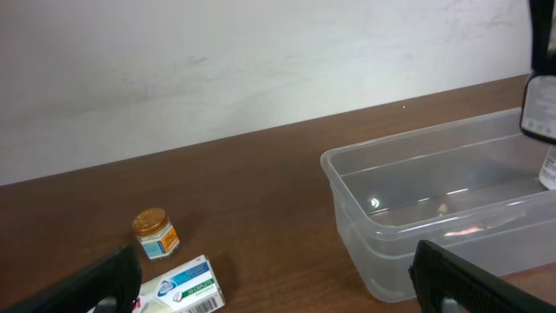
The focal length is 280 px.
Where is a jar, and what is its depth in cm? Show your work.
Pixel: (153, 229)
Edges: (144, 212), (167, 255)
Size in the image = √((167 - 144)² + (255 - 212)²) = 49 px
True size ≈ 5.8 cm
Depth = focal length × true size / size in the image = 280 × 5.8 / 49 = 33.1 cm
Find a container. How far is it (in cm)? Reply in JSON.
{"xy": [439, 183], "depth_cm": 34.5}
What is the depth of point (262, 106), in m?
0.60
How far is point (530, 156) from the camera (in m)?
0.35
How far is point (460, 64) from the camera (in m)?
0.65
